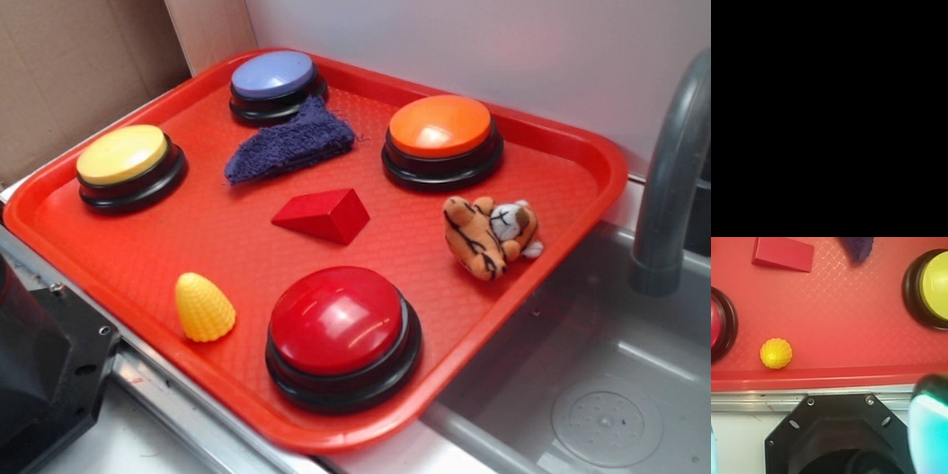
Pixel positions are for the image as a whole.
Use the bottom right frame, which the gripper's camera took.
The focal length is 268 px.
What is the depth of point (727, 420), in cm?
28.1
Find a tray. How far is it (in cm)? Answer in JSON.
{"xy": [829, 366], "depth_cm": 28.3}
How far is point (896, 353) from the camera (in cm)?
28.3
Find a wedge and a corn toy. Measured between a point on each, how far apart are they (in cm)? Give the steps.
Wedge: pixel (783, 253), depth ≈ 27.5 cm
Corn toy: pixel (776, 352), depth ≈ 26.0 cm
Gap across the image ≈ 10.1 cm
Depth gap = 27.5 - 26.0 = 1.5 cm
Straight-line distance = √(gap across the image² + depth gap²) = √(10.1² + 1.5²) = 10.2 cm
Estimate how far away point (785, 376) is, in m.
0.272
